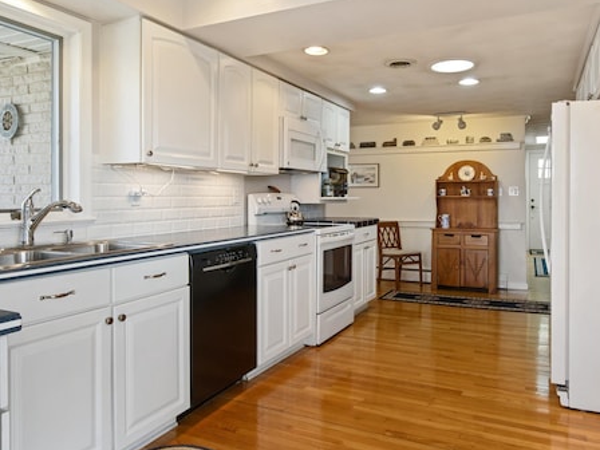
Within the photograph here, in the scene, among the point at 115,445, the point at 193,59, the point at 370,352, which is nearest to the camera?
the point at 115,445

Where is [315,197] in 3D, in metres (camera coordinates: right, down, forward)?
(0.16, -0.27, 4.58)

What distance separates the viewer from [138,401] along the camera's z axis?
217 centimetres

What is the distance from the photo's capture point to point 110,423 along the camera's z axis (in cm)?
204

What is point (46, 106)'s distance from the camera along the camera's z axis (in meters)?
2.56

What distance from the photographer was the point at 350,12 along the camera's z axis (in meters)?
2.41

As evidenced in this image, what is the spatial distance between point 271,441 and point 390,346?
1.63 meters

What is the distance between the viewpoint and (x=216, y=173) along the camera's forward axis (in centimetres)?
359

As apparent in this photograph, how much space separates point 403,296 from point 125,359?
12.9ft

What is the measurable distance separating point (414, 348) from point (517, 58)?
2418 millimetres

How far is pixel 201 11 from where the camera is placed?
8.80 ft

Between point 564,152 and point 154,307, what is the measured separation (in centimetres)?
232

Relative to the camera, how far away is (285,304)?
3303 millimetres

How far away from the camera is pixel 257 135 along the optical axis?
3.59m

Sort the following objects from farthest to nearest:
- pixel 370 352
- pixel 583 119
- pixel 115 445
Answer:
pixel 370 352, pixel 583 119, pixel 115 445

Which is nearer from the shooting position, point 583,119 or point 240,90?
point 583,119

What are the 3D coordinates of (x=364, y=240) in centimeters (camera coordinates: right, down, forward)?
(66, 15, 469)

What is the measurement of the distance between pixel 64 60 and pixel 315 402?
7.70 feet

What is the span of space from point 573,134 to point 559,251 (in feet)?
2.16

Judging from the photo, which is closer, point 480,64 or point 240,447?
point 240,447

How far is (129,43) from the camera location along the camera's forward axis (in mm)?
2609

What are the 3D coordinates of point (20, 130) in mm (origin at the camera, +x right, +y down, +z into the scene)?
(-1435, -491, 2487)

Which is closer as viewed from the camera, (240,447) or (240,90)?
(240,447)
